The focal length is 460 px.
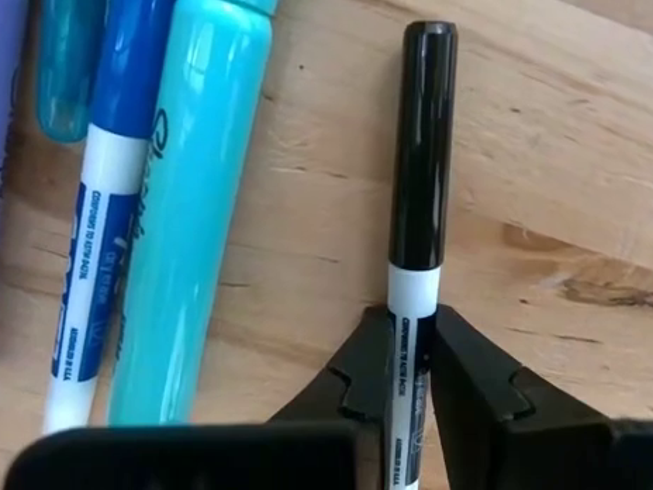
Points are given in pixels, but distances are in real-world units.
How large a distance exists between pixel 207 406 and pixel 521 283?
0.222ft

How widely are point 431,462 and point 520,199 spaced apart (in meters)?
0.061

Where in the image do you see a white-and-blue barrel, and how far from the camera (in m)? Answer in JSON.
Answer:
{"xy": [89, 248], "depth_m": 0.081}

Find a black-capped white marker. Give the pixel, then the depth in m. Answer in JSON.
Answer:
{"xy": [420, 162], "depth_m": 0.071}

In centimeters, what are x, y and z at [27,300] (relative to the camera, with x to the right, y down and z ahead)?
(-5.8, 1.1, 9.5)

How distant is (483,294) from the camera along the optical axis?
0.084m

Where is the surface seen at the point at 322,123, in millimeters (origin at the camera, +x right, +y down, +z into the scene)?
(0, -20, 75)

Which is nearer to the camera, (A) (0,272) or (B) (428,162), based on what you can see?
(B) (428,162)

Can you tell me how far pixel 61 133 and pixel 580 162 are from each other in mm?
87

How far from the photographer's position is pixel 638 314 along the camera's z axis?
0.084m

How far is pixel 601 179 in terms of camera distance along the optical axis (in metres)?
0.075

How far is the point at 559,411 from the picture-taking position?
0.058m

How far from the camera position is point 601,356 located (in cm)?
8.7

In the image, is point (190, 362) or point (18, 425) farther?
point (18, 425)

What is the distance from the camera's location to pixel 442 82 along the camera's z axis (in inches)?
2.65

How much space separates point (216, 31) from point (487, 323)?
0.222 feet

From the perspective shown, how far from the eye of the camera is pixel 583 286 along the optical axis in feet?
0.269

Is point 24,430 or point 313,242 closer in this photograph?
point 313,242

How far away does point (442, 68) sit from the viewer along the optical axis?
0.220 ft
